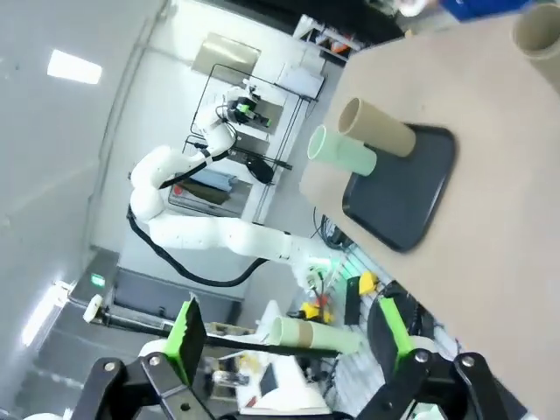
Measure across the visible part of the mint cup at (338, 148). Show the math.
Physical size ≈ 17.2 cm
Endpoints: (310, 140), (376, 160)
Size in pixels = √((376 − 310)² + (160 − 140)²) = 69 px
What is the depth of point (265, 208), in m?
4.669
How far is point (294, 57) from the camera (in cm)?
404.2
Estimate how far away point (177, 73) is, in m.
3.799
